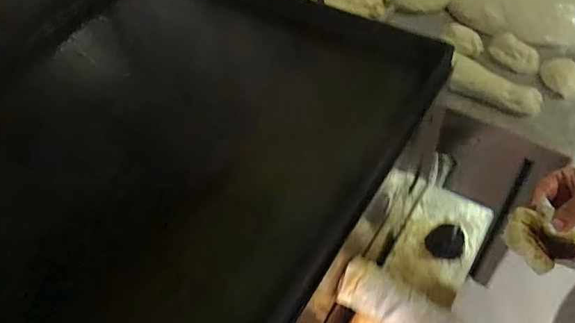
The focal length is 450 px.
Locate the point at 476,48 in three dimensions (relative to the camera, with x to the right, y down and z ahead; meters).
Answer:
(0.398, -0.238, 0.919)

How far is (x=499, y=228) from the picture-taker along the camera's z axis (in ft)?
2.223

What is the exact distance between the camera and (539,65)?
823 mm

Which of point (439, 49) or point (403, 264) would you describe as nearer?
point (439, 49)

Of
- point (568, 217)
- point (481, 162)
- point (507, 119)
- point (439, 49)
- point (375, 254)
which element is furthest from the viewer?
point (481, 162)

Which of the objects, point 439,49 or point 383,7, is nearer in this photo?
point 439,49

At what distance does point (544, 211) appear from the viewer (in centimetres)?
43.0

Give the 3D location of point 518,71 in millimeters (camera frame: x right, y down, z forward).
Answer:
(439, -170, 827)

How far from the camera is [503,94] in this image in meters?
0.809

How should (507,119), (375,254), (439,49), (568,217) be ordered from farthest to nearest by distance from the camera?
(507,119)
(375,254)
(439,49)
(568,217)

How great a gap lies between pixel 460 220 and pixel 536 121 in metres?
0.323

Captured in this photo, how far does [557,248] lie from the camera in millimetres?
434

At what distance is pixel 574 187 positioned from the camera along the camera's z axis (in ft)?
1.388

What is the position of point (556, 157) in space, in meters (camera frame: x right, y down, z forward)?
(0.561, -0.009, 0.909)

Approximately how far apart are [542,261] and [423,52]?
0.258 m

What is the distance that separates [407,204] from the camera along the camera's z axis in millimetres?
690

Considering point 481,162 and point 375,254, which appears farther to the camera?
point 481,162

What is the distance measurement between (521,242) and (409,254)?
0.744ft

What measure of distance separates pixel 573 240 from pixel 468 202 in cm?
25.9

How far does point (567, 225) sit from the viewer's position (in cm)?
43.0

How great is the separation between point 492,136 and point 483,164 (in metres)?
0.080

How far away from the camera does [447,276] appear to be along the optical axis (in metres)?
0.641

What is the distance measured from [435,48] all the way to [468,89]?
35.1 cm
